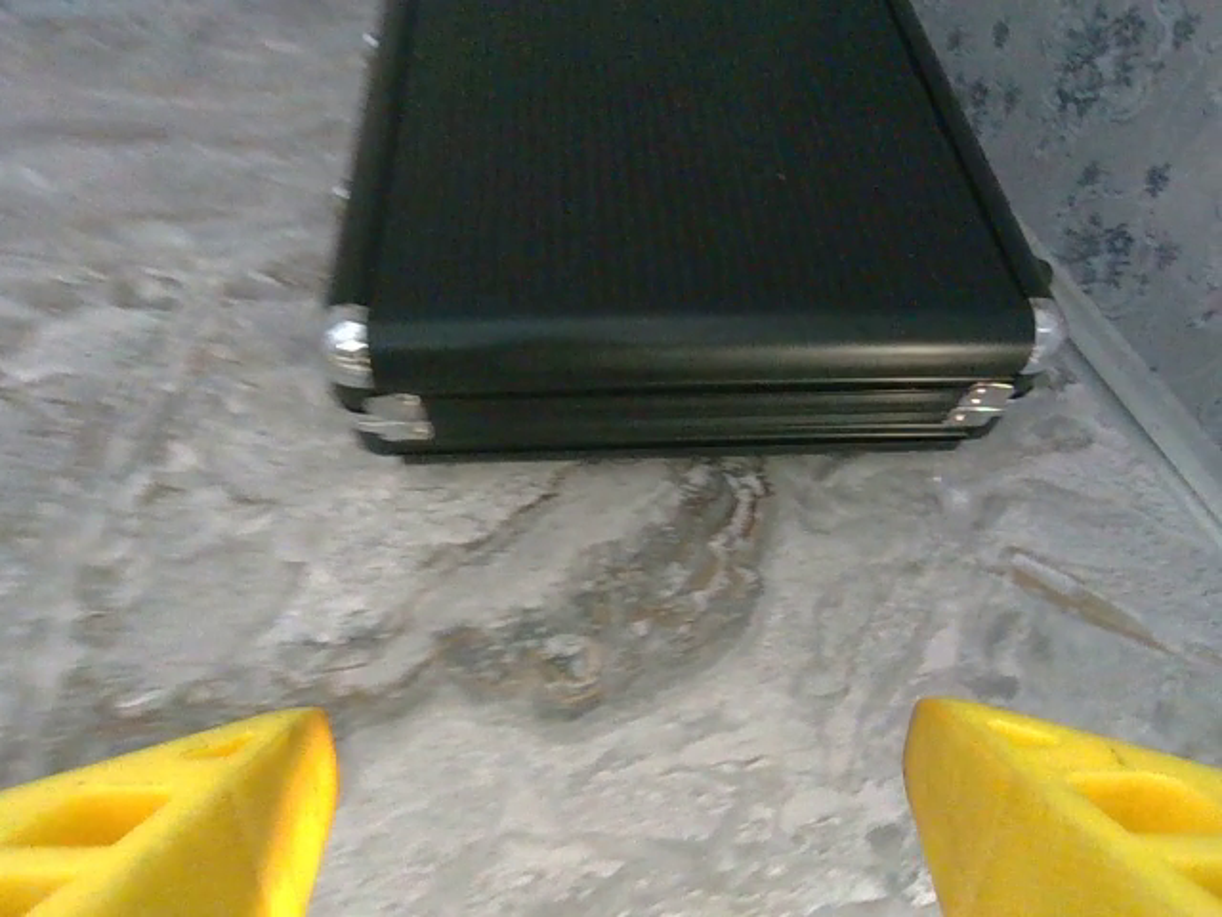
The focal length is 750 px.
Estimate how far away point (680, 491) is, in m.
0.25
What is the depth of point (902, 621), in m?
0.23
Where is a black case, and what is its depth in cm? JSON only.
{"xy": [646, 224], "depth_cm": 21.6}
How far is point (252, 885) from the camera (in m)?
0.07
